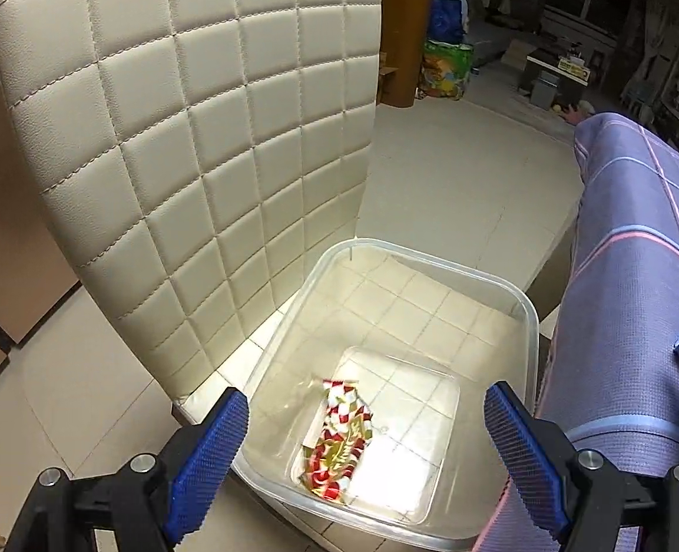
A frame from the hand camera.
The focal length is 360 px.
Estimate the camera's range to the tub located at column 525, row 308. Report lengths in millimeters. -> about 327 millimeters
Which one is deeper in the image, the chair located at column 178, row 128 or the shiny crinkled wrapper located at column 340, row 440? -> the shiny crinkled wrapper
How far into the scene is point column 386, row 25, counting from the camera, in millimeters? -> about 1765 millimeters
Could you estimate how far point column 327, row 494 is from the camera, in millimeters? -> about 340 millimeters
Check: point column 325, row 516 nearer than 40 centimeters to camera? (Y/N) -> Y
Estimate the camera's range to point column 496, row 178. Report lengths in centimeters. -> about 164.9 centimeters
